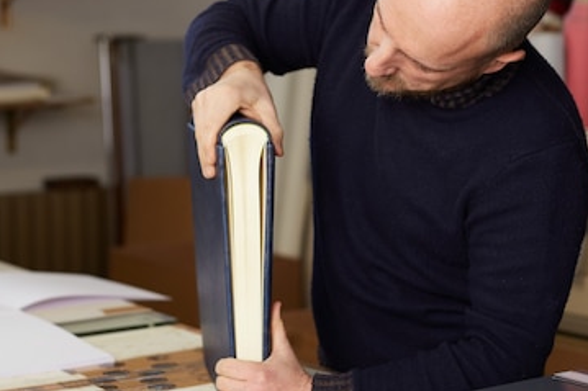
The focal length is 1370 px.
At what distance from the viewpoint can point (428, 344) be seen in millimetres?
2054

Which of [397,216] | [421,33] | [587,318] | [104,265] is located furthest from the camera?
[104,265]

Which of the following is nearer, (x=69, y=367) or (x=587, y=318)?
(x=69, y=367)

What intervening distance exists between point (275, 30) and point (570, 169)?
622 millimetres

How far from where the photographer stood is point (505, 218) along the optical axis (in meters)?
1.80

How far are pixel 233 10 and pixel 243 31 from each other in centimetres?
6

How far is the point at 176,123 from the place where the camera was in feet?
19.6

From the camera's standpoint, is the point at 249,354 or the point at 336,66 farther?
the point at 336,66

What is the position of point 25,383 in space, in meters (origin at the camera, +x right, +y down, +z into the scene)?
(-0.36, 0.25, 1.84)

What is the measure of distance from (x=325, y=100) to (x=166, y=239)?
3280 millimetres

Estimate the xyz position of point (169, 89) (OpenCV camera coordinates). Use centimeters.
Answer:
(-54, -46, 596)

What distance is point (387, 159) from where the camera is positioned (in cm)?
200

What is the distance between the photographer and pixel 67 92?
231 inches

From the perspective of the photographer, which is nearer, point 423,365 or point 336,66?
point 423,365

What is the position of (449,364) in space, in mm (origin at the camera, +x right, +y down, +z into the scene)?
(196, 212, 1734)

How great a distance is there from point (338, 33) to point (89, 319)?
0.62 m

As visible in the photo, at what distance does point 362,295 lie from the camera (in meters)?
2.09

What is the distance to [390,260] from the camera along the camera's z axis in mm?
2033

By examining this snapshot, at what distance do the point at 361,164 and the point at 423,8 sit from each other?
430 millimetres

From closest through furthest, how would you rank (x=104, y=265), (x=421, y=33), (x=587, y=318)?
(x=421, y=33), (x=587, y=318), (x=104, y=265)

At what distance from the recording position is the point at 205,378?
1874 mm

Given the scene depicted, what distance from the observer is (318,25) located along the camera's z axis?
220 centimetres

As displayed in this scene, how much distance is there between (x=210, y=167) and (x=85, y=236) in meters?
4.09
